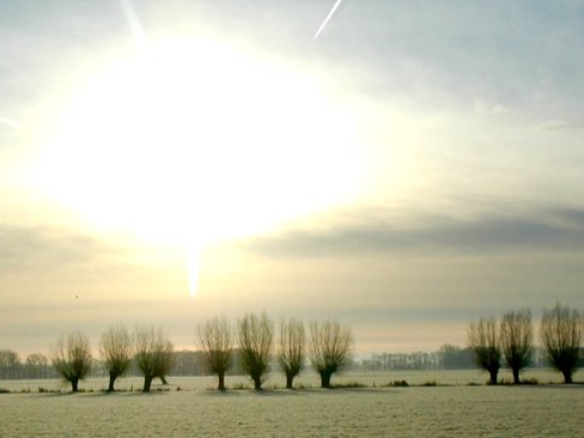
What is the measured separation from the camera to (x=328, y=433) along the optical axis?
28.6 meters

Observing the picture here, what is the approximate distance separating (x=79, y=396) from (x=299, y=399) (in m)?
24.2

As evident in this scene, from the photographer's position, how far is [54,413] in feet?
138

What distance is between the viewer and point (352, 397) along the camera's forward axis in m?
55.6

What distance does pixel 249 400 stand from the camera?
55668 mm

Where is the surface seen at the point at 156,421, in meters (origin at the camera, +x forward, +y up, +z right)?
(35.51, -10.55, -7.07)

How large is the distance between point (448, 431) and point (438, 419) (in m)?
5.59

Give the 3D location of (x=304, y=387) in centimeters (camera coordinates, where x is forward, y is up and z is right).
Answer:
(7904, -1898, 118)

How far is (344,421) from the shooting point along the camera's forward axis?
1333 inches

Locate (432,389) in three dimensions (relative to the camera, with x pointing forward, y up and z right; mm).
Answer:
(68509, -16334, 13079)

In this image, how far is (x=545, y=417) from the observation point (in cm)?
3479

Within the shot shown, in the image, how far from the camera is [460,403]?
45475 millimetres

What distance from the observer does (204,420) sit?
35.8 m

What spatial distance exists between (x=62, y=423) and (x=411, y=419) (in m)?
17.4

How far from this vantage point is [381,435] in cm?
2782
